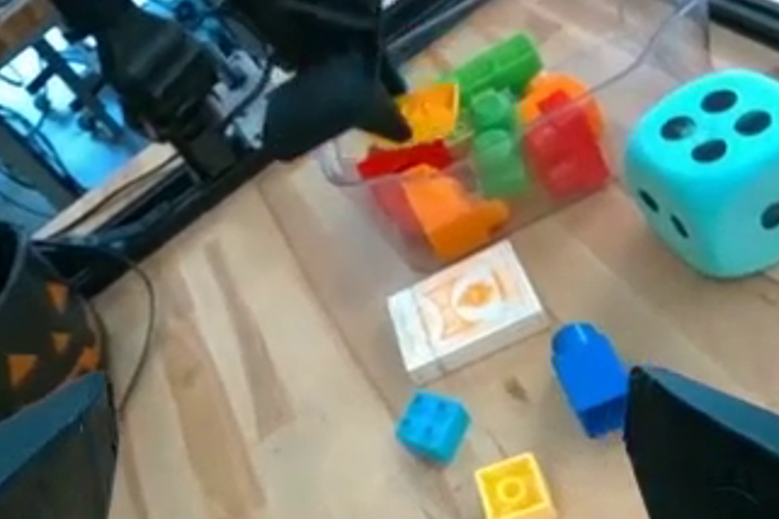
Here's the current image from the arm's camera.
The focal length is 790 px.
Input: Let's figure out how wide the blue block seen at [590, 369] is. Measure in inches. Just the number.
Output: 1.2
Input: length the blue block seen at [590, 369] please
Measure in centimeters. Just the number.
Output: 6.0
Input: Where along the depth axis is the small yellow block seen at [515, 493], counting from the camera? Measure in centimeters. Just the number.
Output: 41.6
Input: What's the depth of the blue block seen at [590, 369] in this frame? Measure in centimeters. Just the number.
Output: 41.6
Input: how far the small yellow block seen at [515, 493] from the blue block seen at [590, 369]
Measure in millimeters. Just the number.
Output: 76
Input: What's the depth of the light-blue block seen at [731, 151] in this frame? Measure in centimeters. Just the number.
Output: 39.4
